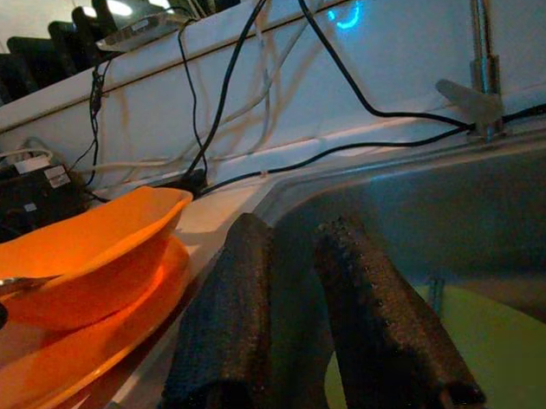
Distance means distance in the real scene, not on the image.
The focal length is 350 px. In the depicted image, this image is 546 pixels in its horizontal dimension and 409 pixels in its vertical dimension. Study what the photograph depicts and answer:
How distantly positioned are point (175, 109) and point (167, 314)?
40.8 centimetres

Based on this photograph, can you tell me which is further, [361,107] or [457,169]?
[361,107]

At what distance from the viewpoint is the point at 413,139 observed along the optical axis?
443 mm

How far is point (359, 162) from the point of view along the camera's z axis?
0.44m

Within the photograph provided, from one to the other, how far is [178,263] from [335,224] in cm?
20.6

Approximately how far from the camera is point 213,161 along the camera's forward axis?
0.56 m

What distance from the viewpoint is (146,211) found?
33.3 cm

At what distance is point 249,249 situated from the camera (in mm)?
79

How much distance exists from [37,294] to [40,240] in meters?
0.14

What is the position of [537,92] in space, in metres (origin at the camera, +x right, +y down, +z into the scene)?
(0.305, -0.129, 0.399)

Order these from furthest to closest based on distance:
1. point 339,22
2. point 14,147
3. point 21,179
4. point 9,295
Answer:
point 14,147
point 21,179
point 339,22
point 9,295

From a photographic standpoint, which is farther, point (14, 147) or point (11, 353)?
point (14, 147)

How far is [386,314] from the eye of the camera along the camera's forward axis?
6.3cm

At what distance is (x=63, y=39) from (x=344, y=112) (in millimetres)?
535

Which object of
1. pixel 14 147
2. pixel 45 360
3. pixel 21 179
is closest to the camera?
pixel 45 360

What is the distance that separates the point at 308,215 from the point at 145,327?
0.747 ft

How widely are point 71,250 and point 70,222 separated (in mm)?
29

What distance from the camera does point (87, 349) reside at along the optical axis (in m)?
0.22

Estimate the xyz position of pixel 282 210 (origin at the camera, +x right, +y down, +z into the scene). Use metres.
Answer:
(0.010, 0.007, 0.375)

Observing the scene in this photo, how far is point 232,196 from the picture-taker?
0.47 meters

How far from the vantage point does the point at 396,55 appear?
42.7 cm

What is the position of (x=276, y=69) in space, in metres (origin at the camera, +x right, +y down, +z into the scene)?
(0.005, -0.185, 0.475)

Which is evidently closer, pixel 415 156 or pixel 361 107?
pixel 415 156
